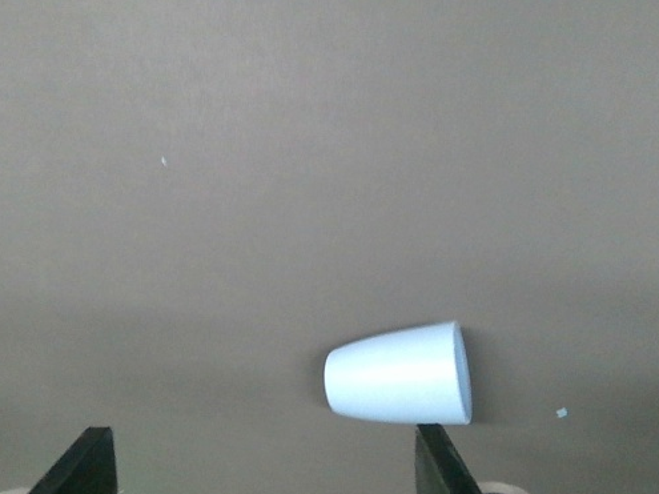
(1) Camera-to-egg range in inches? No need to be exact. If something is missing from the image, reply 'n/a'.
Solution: n/a
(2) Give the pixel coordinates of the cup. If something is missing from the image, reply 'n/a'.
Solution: (398,373)
